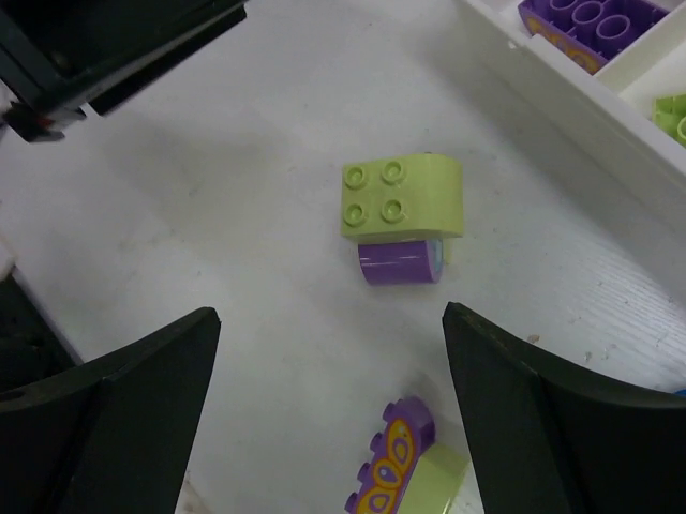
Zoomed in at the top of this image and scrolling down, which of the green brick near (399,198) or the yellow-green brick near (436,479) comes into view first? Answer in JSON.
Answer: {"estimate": "the green brick"}
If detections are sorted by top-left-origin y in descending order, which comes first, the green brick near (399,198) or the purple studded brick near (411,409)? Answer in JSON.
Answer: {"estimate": "the purple studded brick"}
